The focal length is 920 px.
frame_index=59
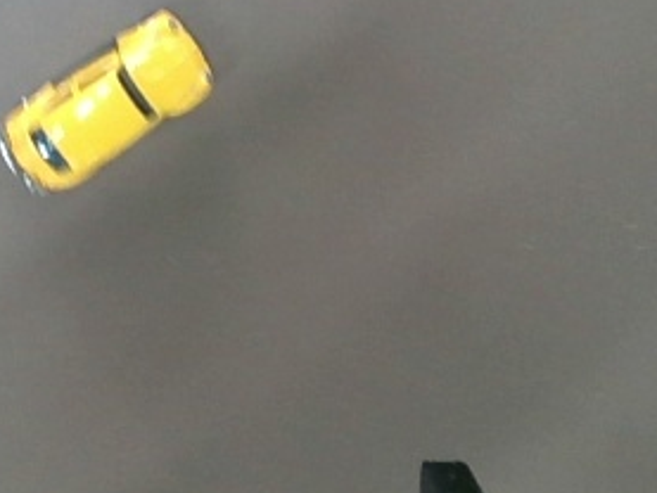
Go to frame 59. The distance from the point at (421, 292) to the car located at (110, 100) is 21.0 cm.
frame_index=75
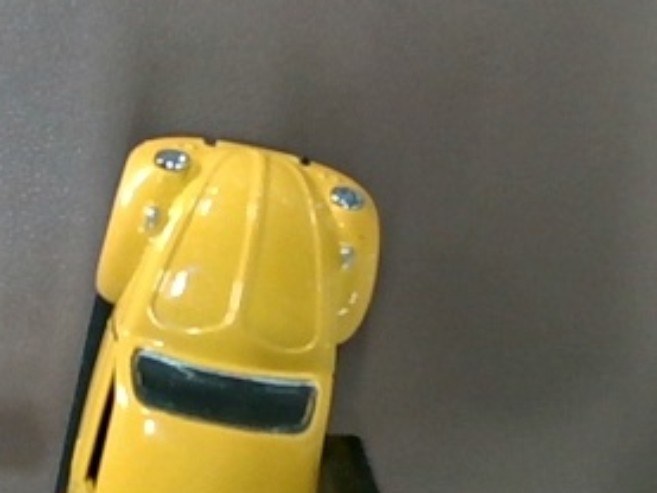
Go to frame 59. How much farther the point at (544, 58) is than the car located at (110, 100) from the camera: 8.1 cm.
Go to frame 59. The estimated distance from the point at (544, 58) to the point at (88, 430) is 32.1 cm.
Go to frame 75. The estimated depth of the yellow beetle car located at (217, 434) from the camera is 14.1 cm.
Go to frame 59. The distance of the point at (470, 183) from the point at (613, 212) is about 8.9 cm.
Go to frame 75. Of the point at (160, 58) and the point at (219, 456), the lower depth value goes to the point at (219, 456).
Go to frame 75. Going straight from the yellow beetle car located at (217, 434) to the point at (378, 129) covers 6.6 cm.
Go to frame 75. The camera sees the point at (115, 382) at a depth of 14.4 cm.
